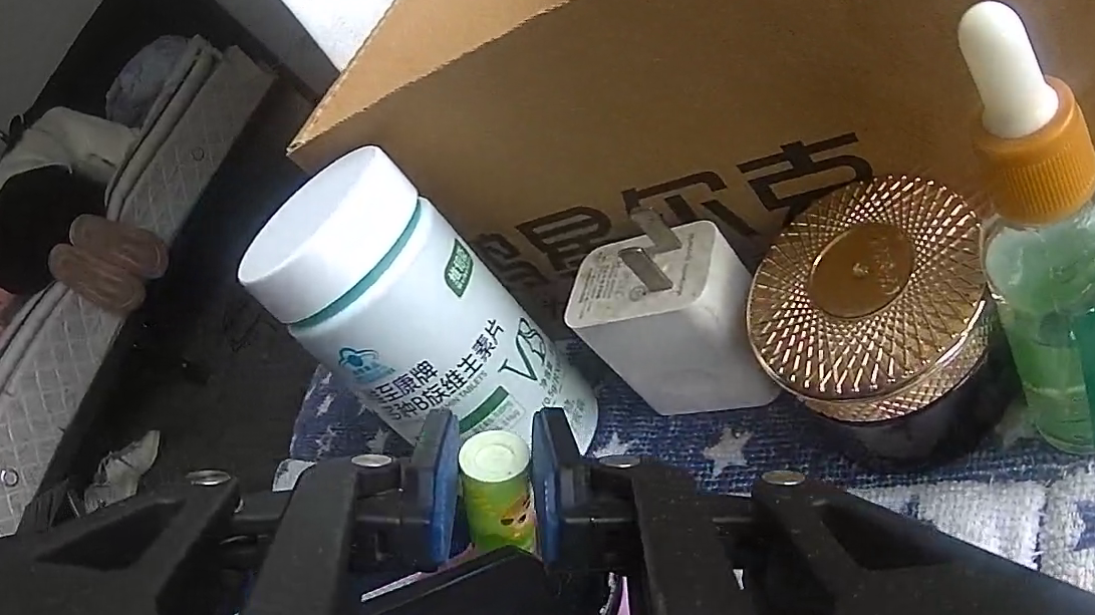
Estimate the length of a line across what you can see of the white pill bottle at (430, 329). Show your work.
True span ~ 4.8 cm
Endpoints: (358, 396), (491, 274)
Span in the image = sqrt((491 - 358)**2 + (396 - 274)**2) = 180 px
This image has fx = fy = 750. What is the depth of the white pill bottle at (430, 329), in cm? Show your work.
Distance = focal length * true span / span in the image = 750 * 4.8 / 180 = 20.0 cm
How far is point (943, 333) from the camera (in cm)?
12.2
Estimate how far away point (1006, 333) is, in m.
0.118
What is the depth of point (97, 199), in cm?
169.2
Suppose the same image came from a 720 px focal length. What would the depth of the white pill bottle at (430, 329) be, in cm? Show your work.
Distance = focal length * true span / span in the image = 720 * 4.8 / 180 = 19.2 cm
